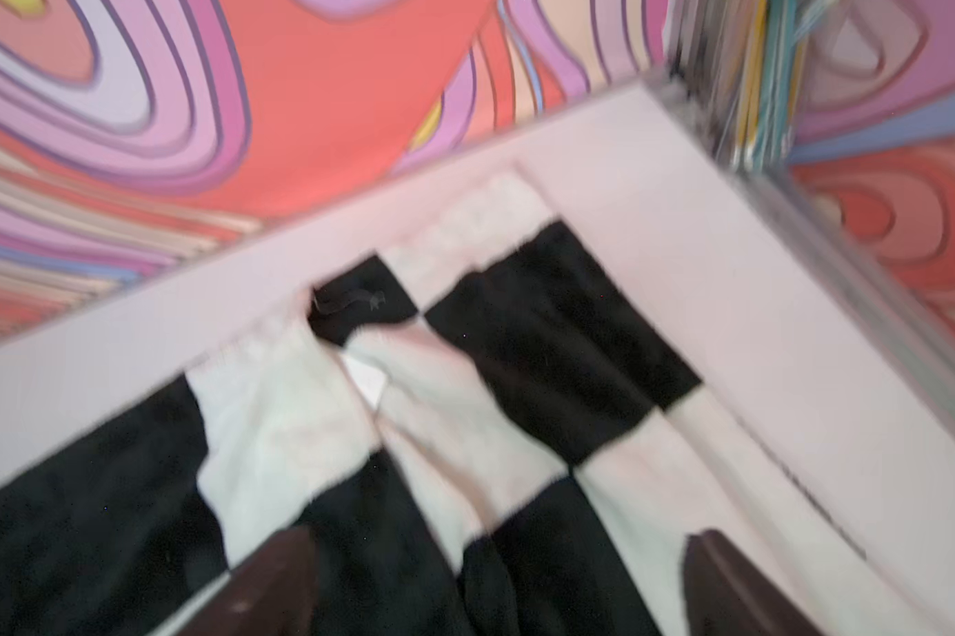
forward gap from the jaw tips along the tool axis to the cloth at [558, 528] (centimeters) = 10.4
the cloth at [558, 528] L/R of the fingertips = right
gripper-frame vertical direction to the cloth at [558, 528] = down
